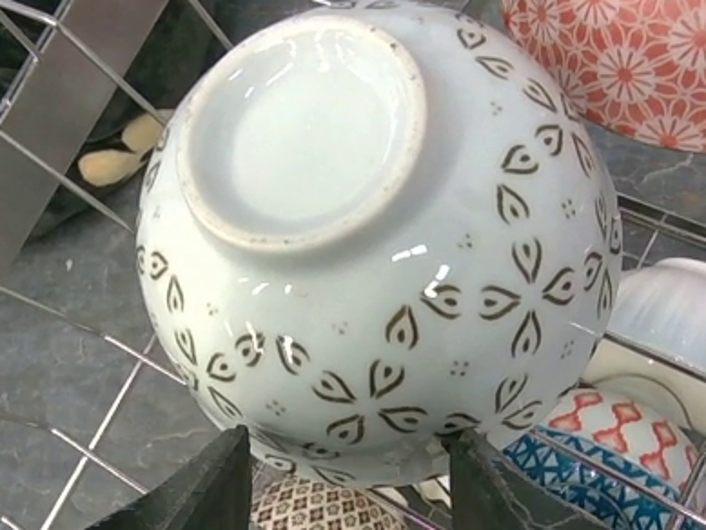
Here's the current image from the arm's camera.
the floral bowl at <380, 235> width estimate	4 in
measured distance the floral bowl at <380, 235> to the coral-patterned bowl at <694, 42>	3 in
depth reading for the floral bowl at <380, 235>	5 in
